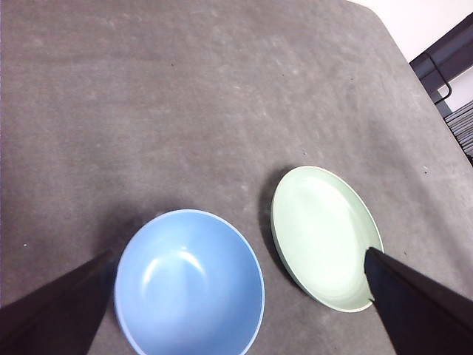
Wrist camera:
1. Distance and direction, both horizontal and vertical, from the gripper's aim to the bowl @ (188, 283)?
5.4cm left; 14.5cm down
2. Give me the side offset to the plate @ (327, 235), measured from the fingertips.
11.8cm right
3. How far does the TCP still need to travel forward to reach the level of the bowl @ (188, 283)?
17.2cm
4. How far does the TCP still need to travel forward to reach the level of the plate @ (327, 235)?
30.9cm
